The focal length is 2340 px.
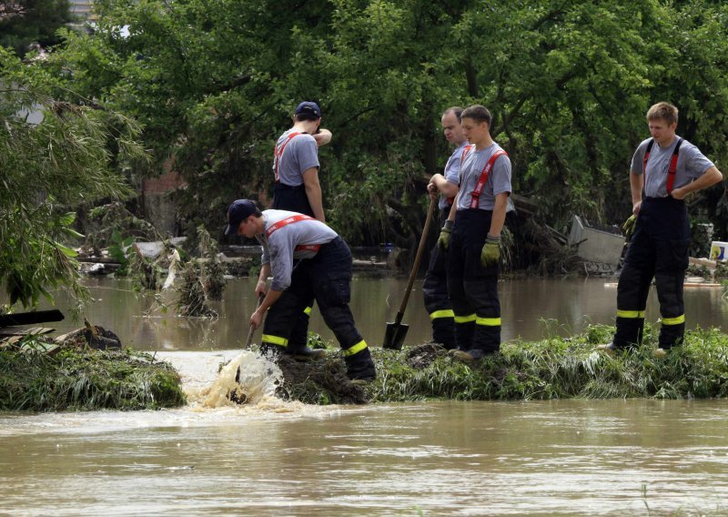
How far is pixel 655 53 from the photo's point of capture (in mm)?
49875

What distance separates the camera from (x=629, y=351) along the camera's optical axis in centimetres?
1862

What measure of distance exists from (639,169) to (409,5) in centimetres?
2801

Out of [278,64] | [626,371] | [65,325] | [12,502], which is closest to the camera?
[12,502]

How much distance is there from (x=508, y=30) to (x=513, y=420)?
32009mm

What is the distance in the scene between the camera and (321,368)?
17312mm

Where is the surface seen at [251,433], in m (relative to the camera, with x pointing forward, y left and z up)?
(13.93, 0.67, -1.04)

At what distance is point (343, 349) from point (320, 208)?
62.2 inches

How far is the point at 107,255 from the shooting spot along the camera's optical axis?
5031cm

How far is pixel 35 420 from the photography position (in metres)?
15.0

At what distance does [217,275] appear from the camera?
34.7 meters

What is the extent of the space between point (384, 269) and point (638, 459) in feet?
130

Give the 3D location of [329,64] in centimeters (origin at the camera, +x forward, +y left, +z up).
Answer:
(4619, 67, 384)

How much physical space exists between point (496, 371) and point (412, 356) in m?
1.12

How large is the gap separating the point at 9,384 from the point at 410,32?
31.7m

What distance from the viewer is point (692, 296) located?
37.7 meters

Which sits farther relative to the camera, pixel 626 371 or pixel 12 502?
pixel 626 371

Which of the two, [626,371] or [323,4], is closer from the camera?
[626,371]

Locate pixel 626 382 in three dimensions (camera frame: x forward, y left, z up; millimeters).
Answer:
(17703, -1989, -941)

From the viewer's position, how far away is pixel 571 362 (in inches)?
708

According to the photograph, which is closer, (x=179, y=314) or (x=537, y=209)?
(x=179, y=314)

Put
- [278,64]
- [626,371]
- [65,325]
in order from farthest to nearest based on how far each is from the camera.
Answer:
[278,64] → [65,325] → [626,371]

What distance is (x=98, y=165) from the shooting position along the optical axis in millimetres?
18297
